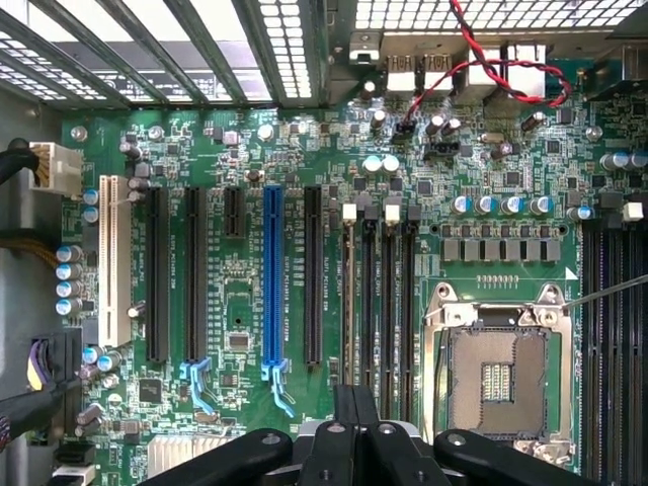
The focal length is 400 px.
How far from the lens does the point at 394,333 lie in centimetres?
20.7

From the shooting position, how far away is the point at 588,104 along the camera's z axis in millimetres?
206

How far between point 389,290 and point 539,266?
0.261ft

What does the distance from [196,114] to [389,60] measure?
0.338 ft

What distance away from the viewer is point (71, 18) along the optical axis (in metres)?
0.131

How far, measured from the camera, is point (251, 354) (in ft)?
0.691

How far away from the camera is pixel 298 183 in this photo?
210 mm

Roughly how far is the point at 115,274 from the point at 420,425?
17.4 centimetres

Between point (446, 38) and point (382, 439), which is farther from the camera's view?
point (446, 38)

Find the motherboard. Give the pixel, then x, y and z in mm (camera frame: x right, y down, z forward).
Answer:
[254, 152], at (-36, -50, 211)

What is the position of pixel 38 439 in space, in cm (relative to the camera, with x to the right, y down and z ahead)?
(-13.4, 9.1, 18.6)

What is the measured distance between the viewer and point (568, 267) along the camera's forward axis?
206 millimetres

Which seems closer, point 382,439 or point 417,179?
point 382,439

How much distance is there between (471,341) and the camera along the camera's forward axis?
20.6 cm

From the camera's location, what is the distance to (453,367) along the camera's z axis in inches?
8.13

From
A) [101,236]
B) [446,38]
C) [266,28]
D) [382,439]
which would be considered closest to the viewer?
[382,439]

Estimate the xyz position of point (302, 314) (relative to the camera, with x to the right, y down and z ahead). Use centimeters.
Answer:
(-1.1, 3.5, 21.0)

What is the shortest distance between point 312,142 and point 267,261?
0.219 ft
